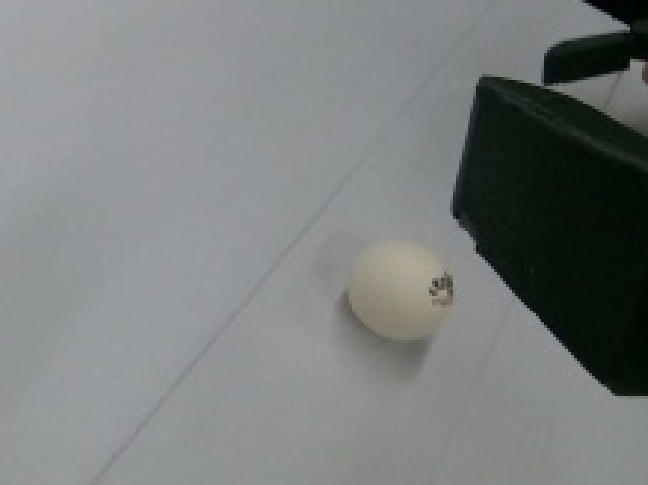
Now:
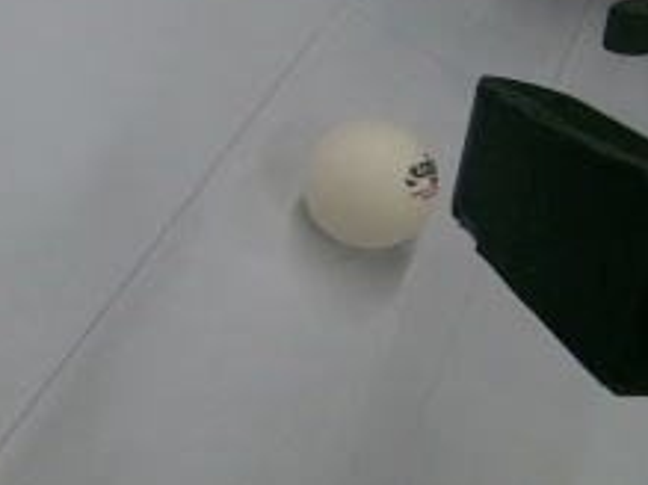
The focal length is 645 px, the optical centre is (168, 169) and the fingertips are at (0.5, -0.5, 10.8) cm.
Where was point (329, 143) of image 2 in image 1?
[370, 253]
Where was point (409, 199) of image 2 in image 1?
[431, 304]
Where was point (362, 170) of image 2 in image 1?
[395, 276]
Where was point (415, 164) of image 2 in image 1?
[437, 277]
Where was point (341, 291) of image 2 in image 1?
[373, 371]
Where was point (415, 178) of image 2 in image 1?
[436, 289]
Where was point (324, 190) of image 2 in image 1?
[363, 289]
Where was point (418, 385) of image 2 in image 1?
[430, 451]
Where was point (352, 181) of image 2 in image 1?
[386, 284]
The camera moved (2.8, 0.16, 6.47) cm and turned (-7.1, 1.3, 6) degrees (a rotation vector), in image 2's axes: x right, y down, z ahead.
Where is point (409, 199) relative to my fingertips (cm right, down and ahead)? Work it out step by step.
Same point in image 1: (431, 304)
Lens distortion: small
With the camera's turn undone = (431, 304) rotated by (7.1, -1.3, -6) degrees = (418, 195)
Parallax in x = 418 - 409 = 9 px, too small to triangulate
Depth by eye ≈ 18.0 cm
Right of the camera = (x - centre x) * depth / focal length = (409 - 168) * 18.0 / 645 = 6.7 cm
Down from the camera = (y - centre y) * depth / focal length = (199 - 169) * 18.0 / 645 = 0.8 cm
From the fingertips = (right, down, depth) - fingertips = (6.7, 0.8, 18.0) - (0.5, -0.5, 10.8) = (6.2, 1.3, 7.2) cm
Would closing now pinch that exact spot? no
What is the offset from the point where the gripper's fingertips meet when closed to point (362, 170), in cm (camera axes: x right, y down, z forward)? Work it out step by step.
Same point in image 1: (395, 276)
Lens distortion: small, but the parallax is too slight for a reliable depth
Depth by eye ≈ 18.3 cm
Right of the camera = (x - centre x) * depth / focal length = (362 - 168) * 18.3 / 645 = 5.5 cm
Down from the camera = (y - centre y) * depth / focal length = (170 - 169) * 18.3 / 645 = 0.0 cm
From the fingertips = (right, down, depth) - fingertips = (5.5, 0.0, 18.3) - (0.5, -0.5, 10.8) = (5.0, 0.5, 7.5) cm
Would closing now pinch that exact spot? no
